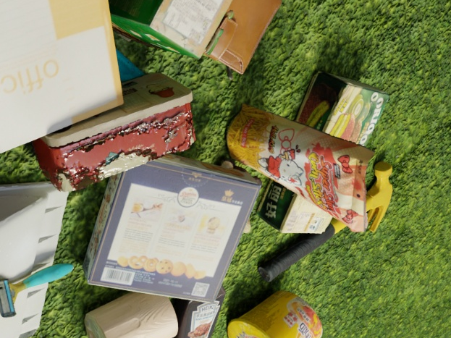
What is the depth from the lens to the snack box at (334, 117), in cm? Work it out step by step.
Opposite edges: (354, 80), (286, 232)
Actual size parallel to the image plane: about 25.1 cm
Apparent size = sqrt((354 - 286)^2 + (232 - 80)^2) = 167 px
Focal length: about 660 px
Depth = focal length * actual size / apparent size = 660 * 25.1 / 167 = 99.2 cm
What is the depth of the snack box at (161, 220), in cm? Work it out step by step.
Opposite edges: (98, 212), (238, 243)
Actual size parallel to the image plane: about 18.2 cm
Apparent size = sqrt((238 - 98)^2 + (243 - 212)^2) = 143 px
Depth = focal length * actual size / apparent size = 660 * 18.2 / 143 = 84.0 cm
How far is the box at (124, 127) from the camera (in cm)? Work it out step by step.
Opposite edges: (37, 159), (192, 101)
Actual size parallel to the image plane: about 18.0 cm
Apparent size = sqrt((192 - 37)^2 + (159 - 101)^2) = 165 px
Depth = focal length * actual size / apparent size = 660 * 18.0 / 165 = 72.0 cm
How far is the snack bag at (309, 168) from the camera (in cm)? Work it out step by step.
Opposite edges: (226, 131), (367, 219)
Actual size parallel to the image plane: about 21.4 cm
Apparent size = sqrt((367 - 226)^2 + (219 - 131)^2) = 166 px
Depth = focal length * actual size / apparent size = 660 * 21.4 / 166 = 85.1 cm
